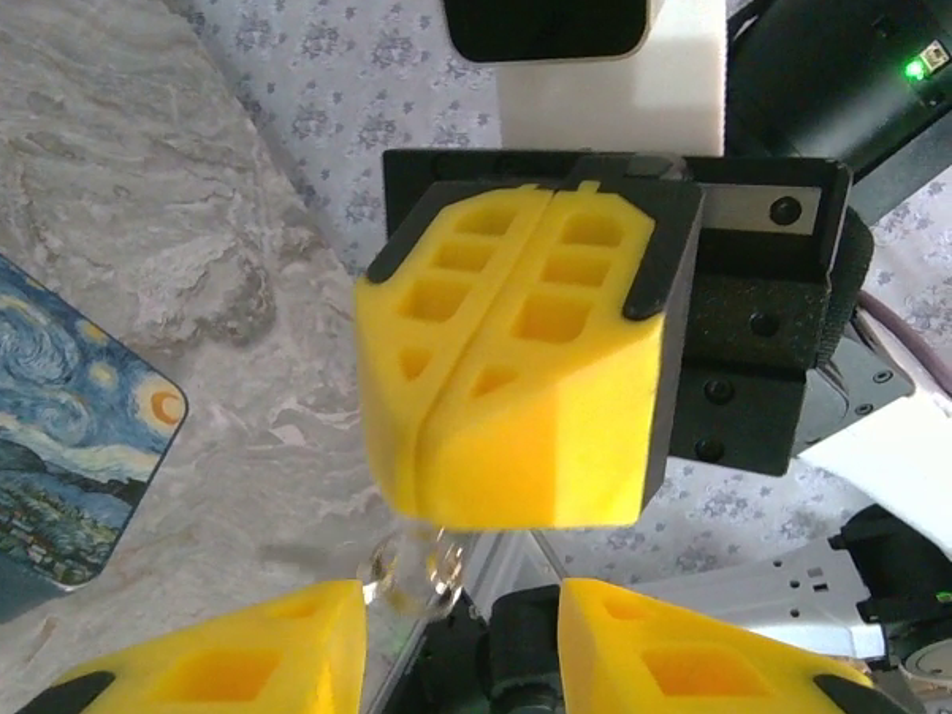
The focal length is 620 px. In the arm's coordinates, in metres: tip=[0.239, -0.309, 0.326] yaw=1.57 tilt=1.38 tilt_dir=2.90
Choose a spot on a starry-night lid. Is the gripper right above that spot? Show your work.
Starry-night lid: pixel (59, 425)
Where the gripper would land: left of the image
Gap right in the image ≈ -0.022 m (as if seen from straight overhead; perspective puts the point's pixel right of the landing spot)
Gap up in the image ≈ 0.155 m
Image right, in the arm's axes = (cos(yaw), sin(yaw)) = (cos(1.57), sin(1.57)) = (0.001, 1.000)
Image up, in the arm's axes = (-sin(yaw), cos(yaw)) = (-1.000, 0.001)
Move = gap right · image right + gap up · image up = -0.022 · (0.001, 1.000) + 0.155 · (-1.000, 0.001) = (-0.155, -0.022) m
New position = tip + move = (0.239, -0.309) + (-0.155, -0.022) = (0.084, -0.331) m
Length of the move = √((-0.155)² + (-0.022)²) = 0.157 m
Lined up (within 0.02 m)? 0.157 ≥ 0.02, so no
